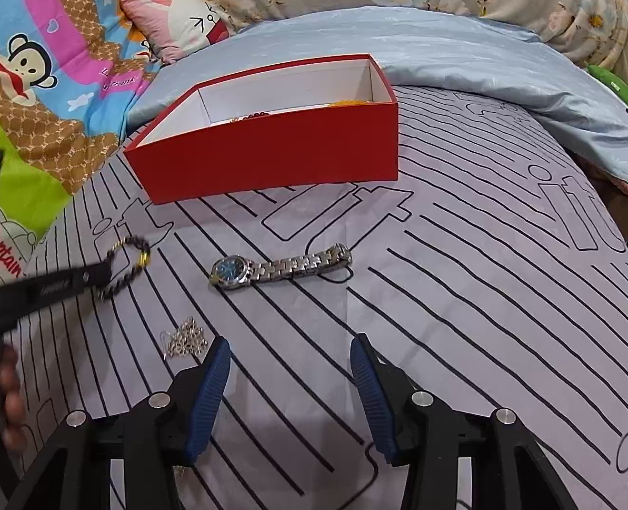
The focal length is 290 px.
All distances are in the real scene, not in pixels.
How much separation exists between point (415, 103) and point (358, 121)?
7.27 inches

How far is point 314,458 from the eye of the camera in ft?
0.364

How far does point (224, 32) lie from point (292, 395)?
1233 mm

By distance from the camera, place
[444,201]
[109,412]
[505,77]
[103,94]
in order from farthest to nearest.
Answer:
[103,94] → [505,77] → [444,201] → [109,412]

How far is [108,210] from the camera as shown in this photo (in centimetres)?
27.4

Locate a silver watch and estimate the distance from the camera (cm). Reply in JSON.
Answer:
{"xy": [280, 267], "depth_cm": 18.0}

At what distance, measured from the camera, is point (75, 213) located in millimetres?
289

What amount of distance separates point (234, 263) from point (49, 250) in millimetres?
278

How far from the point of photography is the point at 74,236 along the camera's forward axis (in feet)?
0.838

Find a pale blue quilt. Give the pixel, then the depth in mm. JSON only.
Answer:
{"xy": [456, 60], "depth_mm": 367}

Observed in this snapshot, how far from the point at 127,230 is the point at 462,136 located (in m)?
0.342

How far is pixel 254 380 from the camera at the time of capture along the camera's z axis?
0.140 metres

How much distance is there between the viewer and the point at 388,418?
0.237 feet

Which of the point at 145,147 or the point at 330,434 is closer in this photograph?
the point at 330,434

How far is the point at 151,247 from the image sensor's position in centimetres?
21.9

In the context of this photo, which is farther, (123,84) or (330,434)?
(123,84)

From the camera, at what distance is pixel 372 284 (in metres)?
0.167

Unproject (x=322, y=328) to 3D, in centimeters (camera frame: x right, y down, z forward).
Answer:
(0.5, 3.9, 15.4)

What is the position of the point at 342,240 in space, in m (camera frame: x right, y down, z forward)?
(0.018, -0.009, 0.191)

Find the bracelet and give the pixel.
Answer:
[132, 255]

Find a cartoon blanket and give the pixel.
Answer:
[4, 108]
